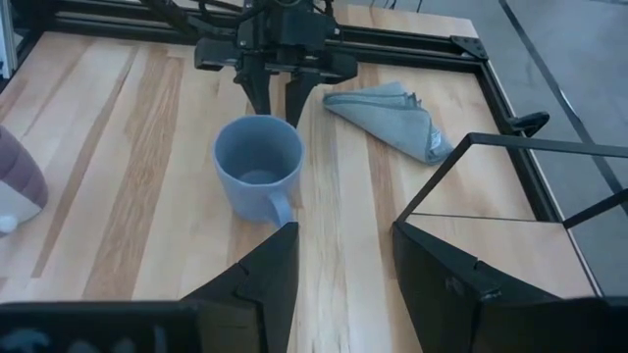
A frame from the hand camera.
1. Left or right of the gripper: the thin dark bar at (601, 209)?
right
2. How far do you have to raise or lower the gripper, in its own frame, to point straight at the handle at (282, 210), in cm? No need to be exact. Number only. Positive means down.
8
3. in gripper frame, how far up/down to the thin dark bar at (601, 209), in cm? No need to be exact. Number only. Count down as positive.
9
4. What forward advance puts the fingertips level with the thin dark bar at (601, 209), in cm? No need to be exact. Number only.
21
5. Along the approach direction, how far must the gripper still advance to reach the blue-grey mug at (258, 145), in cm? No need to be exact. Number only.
25
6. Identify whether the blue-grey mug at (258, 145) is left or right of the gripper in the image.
left
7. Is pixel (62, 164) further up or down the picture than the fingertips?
Up
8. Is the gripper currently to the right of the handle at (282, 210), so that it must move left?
Yes
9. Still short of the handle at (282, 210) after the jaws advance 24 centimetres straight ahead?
No
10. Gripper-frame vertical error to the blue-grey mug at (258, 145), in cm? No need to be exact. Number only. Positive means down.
4
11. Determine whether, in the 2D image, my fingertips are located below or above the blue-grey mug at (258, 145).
Below
